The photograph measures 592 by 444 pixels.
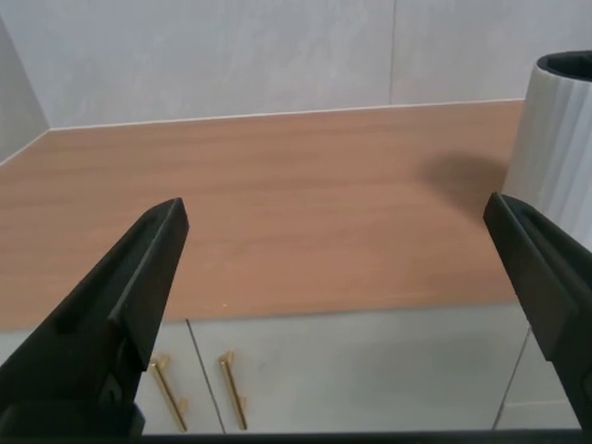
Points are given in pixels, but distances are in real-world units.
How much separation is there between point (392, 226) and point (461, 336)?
15.3 centimetres

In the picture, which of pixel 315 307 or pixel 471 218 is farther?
pixel 471 218

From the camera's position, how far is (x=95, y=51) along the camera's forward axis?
0.83 meters

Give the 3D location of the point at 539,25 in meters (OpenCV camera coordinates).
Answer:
(0.503, -0.406, 0.808)

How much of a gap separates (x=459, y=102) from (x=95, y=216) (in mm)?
774

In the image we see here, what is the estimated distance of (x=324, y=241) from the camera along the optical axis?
1.612ft

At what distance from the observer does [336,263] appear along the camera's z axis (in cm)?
45.4

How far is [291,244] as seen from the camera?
0.49 meters

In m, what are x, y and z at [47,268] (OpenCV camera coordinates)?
(-0.299, 0.056, 0.490)

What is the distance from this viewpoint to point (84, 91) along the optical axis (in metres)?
0.88

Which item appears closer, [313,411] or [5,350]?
[5,350]

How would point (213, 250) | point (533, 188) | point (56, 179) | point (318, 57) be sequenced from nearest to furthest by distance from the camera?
point (533, 188), point (213, 250), point (56, 179), point (318, 57)

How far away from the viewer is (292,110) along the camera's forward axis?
0.90 m

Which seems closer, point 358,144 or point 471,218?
point 471,218

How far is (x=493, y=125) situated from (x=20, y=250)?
81.7 cm

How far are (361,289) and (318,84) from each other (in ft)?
1.92

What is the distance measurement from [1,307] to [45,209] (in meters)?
0.21

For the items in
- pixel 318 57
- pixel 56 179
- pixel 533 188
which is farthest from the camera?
pixel 318 57

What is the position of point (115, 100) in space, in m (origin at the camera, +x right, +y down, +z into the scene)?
(-0.391, -0.264, 0.885)

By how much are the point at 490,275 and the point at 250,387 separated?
32.4 centimetres

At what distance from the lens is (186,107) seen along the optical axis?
897mm

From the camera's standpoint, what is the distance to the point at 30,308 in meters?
0.43

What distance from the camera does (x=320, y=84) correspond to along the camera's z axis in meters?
0.87
